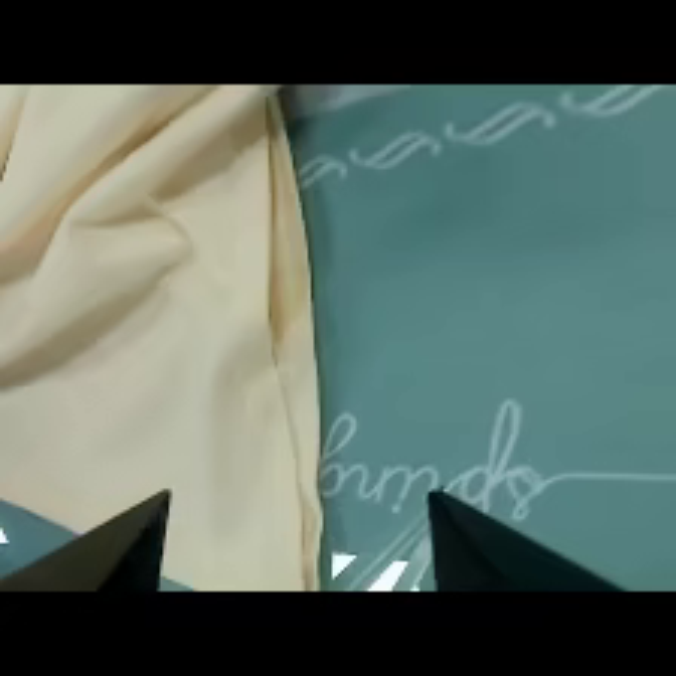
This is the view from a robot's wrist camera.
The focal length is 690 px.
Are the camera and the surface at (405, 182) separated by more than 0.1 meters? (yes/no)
yes

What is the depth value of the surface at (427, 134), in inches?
8.8 inches

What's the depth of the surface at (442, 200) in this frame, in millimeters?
228 millimeters

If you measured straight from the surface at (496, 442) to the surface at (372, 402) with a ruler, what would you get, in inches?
1.9 inches

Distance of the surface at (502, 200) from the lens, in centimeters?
21.8 centimeters

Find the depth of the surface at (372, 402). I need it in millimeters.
270 millimeters

